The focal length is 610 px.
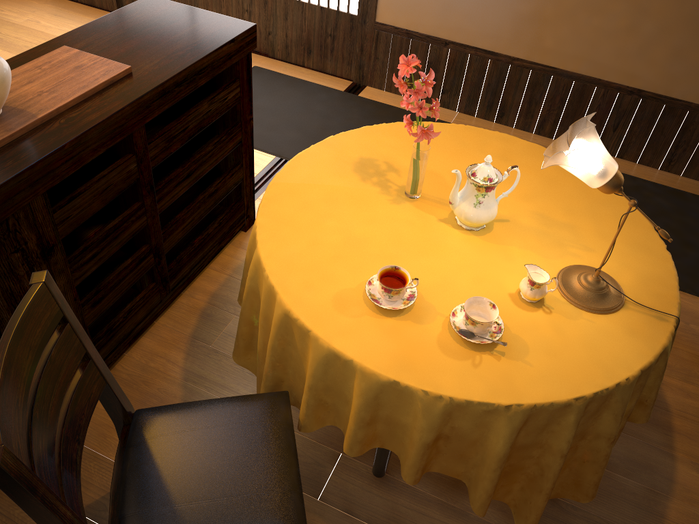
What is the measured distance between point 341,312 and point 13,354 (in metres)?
0.77

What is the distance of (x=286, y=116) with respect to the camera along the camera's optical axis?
3.68 metres

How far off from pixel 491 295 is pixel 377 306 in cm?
33

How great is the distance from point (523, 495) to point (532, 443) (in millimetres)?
259

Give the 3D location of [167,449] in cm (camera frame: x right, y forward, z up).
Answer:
(-45, 150, -51)

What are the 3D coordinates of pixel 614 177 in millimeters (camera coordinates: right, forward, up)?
(657, 1503, 166)

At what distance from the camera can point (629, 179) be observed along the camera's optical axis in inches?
137

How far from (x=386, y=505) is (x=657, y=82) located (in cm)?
272

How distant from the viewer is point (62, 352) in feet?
4.30

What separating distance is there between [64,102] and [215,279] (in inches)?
42.6

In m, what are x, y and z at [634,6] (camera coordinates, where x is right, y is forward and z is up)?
(1.49, 3.16, 1.24)

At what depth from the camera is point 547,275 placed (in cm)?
167

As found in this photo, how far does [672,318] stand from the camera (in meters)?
1.69

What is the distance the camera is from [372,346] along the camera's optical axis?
60.1 inches

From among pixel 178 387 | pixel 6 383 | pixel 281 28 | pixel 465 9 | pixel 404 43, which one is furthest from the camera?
pixel 281 28

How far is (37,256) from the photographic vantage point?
5.46 feet

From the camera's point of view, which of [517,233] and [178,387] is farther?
[178,387]

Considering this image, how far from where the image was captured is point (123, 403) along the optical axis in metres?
1.56

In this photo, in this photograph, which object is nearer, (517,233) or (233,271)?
(517,233)

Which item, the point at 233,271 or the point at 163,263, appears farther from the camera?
the point at 233,271

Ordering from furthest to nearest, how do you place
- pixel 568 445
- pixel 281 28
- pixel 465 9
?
pixel 281 28, pixel 465 9, pixel 568 445

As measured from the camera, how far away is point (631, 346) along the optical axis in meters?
1.60

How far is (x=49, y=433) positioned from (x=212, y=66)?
135 centimetres
